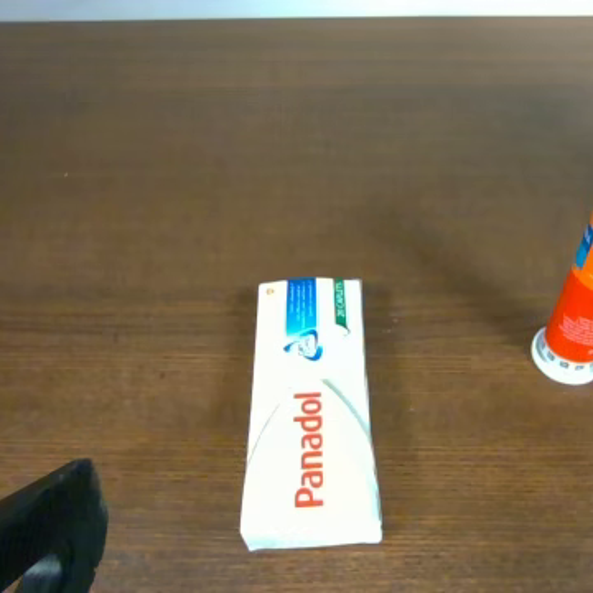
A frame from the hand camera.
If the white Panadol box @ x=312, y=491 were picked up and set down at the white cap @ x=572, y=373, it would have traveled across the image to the right.
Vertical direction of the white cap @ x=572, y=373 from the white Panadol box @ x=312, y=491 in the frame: up
